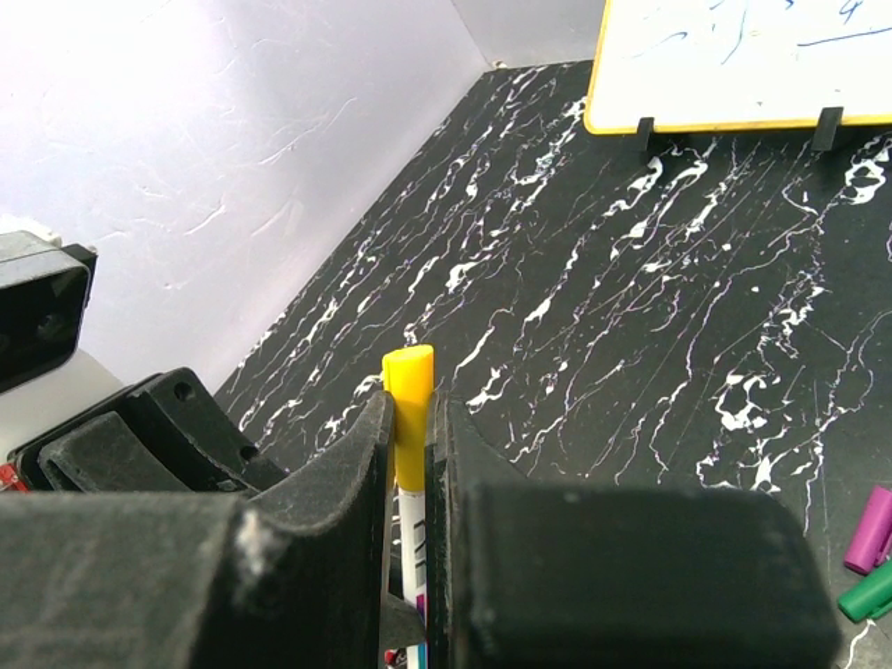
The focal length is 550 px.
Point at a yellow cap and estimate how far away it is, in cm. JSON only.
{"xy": [407, 365], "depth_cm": 13.9}
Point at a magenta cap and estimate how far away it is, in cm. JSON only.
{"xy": [871, 542], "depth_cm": 26.0}
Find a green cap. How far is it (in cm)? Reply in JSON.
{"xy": [869, 600], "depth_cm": 25.0}
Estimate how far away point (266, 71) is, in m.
0.675
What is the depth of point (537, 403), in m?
0.428
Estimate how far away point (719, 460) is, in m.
0.329
